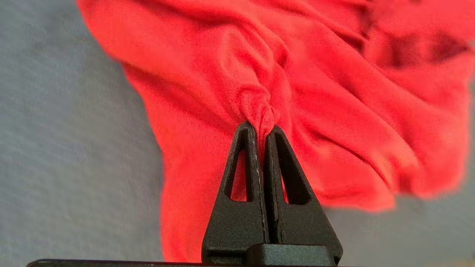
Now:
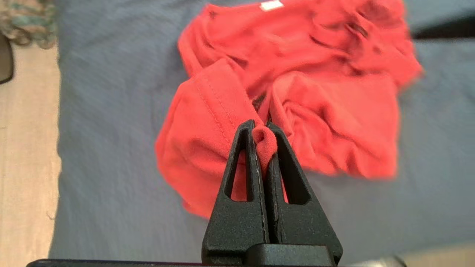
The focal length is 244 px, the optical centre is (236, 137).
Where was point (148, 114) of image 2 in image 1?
[12, 96]
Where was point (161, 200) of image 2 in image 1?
[48, 236]
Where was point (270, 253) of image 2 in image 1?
on the gripper
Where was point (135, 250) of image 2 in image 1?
out of view
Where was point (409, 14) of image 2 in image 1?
out of view
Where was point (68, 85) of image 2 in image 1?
out of view
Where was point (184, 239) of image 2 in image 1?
out of view
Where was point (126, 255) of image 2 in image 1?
out of view
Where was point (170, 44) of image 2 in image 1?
out of view
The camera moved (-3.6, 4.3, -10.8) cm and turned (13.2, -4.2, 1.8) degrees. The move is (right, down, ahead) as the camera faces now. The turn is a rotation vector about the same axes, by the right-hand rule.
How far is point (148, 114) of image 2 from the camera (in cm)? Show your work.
Match in image 1: (12, 96)
Lens distortion: small
Without the rotation = (12, 96) rotated by (-13.2, 4.2, -1.8) degrees = (44, 160)
Disparity in x = 44 - 148 = -104 px
Pixels from centre = 44 - 236 = -192 px
Depth = (focal length · move right - pixels from centre · move ahead) / disparity = (244 · (-3.6) - (-192) · (-10.8)) / (-104) = (-878.4 - 2073.6) / (-104) = -2952 / (-104) = 28.4 cm
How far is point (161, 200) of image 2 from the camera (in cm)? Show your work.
Match in image 1: (48, 236)
Lens distortion: small
Without the rotation = (48, 236) rotated by (-13.2, 4.2, -1.8) degrees = (57, 308)
Disparity in y = 308 - 200 = 108 px
Pixels from centre = 308 - 137 = 171 px
Depth = (focal length · move down - pixels from centre · move ahead) / disparity = (244 · 4.3 - 171 · (-10.8)) / 108 = (1049.2 - (-1846.8)) / 108 = 2896 / 108 = 26.8 cm
